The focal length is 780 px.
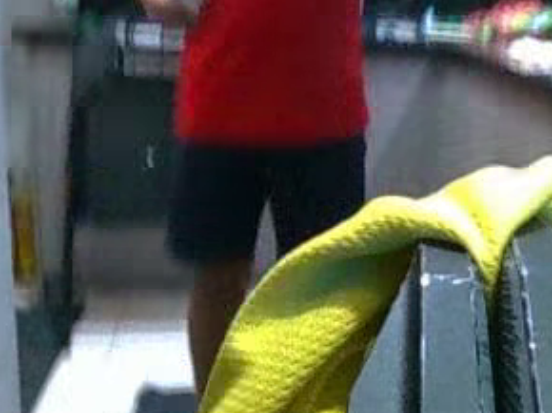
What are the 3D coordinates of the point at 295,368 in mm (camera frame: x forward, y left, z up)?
(106, -3, -21)

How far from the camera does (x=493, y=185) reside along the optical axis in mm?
103

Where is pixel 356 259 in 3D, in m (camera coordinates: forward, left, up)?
(0.106, -0.011, -0.007)

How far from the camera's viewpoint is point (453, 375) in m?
0.077

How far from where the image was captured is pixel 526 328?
80 millimetres

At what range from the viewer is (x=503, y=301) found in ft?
0.285

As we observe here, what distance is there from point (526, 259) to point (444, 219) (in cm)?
1.3

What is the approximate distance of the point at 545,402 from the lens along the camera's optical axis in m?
0.072

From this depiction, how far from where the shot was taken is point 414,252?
10.3 cm

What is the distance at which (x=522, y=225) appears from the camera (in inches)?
3.74

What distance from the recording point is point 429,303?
8.4 cm

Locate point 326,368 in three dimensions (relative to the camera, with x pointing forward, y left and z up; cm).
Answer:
(10.7, -0.7, -2.2)

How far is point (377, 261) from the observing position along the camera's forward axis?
10.5cm
